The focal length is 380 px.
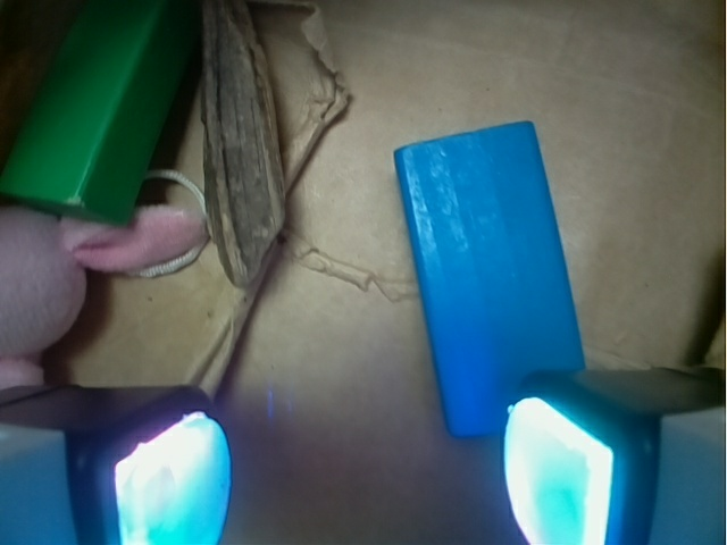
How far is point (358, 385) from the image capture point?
9.0cm

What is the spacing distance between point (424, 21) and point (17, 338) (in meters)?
0.122

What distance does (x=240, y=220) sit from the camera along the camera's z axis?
7.8cm

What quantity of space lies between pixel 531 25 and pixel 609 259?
0.193 ft

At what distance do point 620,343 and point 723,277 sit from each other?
3.0cm

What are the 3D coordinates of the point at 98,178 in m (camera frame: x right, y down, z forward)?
(-0.051, -0.021, 0.075)

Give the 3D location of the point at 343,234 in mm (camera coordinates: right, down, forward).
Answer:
(0, -11, 92)

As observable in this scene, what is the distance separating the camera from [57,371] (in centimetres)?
10.0

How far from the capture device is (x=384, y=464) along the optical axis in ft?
0.290

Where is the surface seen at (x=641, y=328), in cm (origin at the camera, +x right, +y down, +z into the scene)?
(6.8, 1.2, 8.1)

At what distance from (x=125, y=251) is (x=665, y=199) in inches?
5.04

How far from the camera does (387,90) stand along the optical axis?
0.300 ft

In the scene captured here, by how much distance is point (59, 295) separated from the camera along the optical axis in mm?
83

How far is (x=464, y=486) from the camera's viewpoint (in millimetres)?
85

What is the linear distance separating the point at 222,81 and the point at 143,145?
2.4 centimetres

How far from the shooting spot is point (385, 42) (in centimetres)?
9.2

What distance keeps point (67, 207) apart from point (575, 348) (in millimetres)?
108

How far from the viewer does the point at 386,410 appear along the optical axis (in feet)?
0.291
